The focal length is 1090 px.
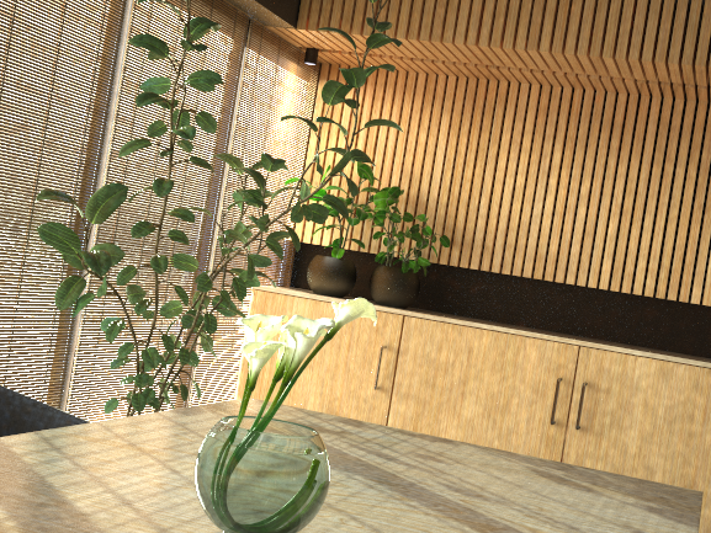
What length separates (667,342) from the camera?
7.87 meters

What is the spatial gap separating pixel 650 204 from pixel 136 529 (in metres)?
6.14

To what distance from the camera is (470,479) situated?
3.45m

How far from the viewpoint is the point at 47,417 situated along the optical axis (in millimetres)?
3908

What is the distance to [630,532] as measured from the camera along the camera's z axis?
3.02 metres

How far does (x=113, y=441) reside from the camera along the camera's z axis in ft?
10.4

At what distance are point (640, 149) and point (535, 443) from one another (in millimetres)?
2245

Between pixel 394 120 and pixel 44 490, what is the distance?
20.4 feet

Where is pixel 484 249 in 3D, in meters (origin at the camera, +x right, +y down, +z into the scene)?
(0.96, -0.13, 8.13)

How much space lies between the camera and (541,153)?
27.0 ft

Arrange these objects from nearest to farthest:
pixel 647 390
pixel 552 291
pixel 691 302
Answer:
pixel 647 390
pixel 691 302
pixel 552 291

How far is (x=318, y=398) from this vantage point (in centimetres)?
785

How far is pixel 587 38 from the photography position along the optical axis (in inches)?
269

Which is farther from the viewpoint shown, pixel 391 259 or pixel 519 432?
pixel 391 259

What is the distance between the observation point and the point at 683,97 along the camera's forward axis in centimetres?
766

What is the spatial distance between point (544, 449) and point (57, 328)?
3.35m

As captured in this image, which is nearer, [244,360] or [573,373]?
[573,373]

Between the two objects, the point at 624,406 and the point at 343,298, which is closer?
the point at 624,406

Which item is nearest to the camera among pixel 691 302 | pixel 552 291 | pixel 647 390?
pixel 647 390

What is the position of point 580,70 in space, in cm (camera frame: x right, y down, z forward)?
(151, -132, 731)

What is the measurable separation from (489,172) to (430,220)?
0.57m

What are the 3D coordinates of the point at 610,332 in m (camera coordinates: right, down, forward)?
(1.87, 0.49, 8.00)

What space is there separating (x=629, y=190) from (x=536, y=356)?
1.45 metres
